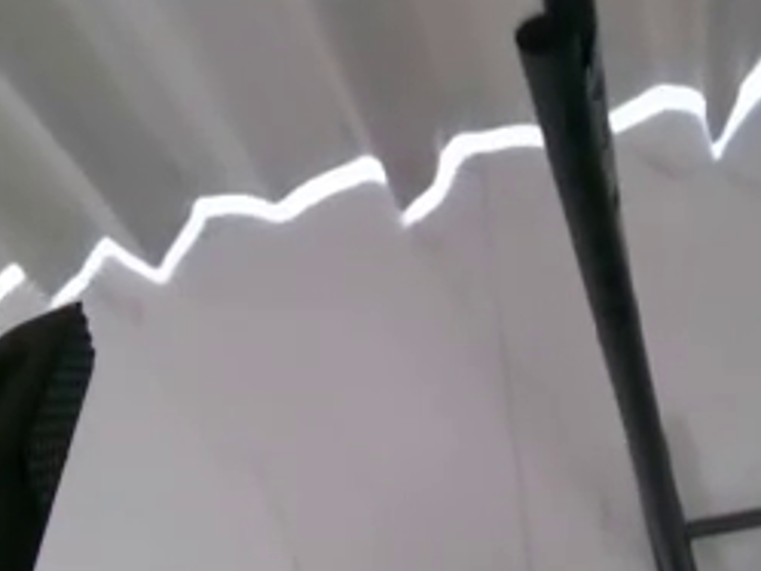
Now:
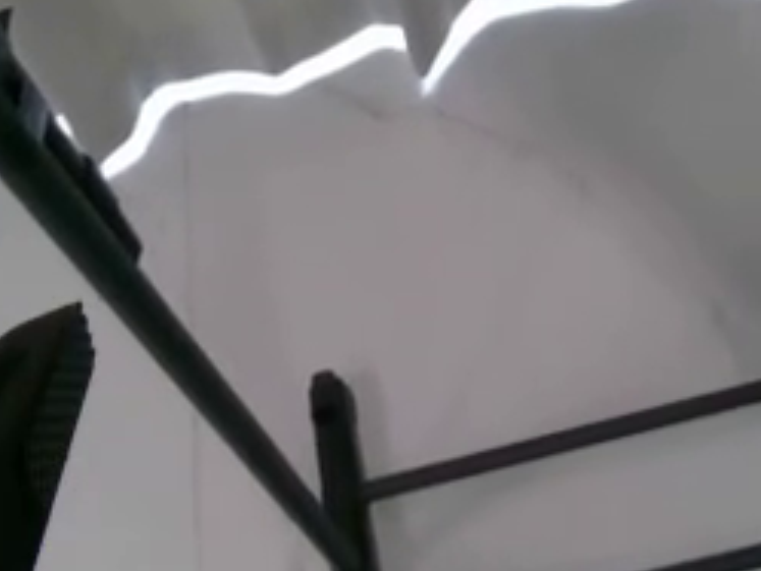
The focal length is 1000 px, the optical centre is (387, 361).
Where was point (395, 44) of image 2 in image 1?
[684, 105]
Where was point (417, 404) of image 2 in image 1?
[729, 453]
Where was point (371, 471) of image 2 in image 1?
[689, 513]
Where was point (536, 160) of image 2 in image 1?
out of view
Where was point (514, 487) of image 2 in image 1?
out of view
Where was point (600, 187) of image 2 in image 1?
out of view
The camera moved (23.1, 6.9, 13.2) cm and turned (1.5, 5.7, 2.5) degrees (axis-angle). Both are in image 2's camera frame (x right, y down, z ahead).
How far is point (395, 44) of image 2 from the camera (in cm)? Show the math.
Match in image 1: (684, 105)
Lens distortion: small
Without the rotation = (684, 105) rotated by (-1.5, -5.7, -2.5) degrees = (567, 128)
Shift in x = 567 - 395 = 172 px
Pixels from centre = 567 - 387 = 180 px
Depth = (focal length · move right - pixels from centre · move ahead) / shift = (1000 · 23.1 - 180 · 13.2) / 172 = (23100 - 2376) / 172 = 20724 / 172 = 120.5 cm
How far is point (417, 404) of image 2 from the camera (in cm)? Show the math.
Match in image 1: (729, 453)
Lens distortion: small
Without the rotation = (729, 453) rotated by (-1.5, -5.7, -2.5) degrees = (626, 464)
Shift in x = 626 - 417 = 209 px
Pixels from centre = 626 - 387 = 239 px
Depth = (focal length · move right - pixels from centre · move ahead) / shift = (1000 · 23.1 - 239 · 13.2) / 209 = (23100 - 3154.8) / 209 = 19945.2 / 209 = 95.4 cm
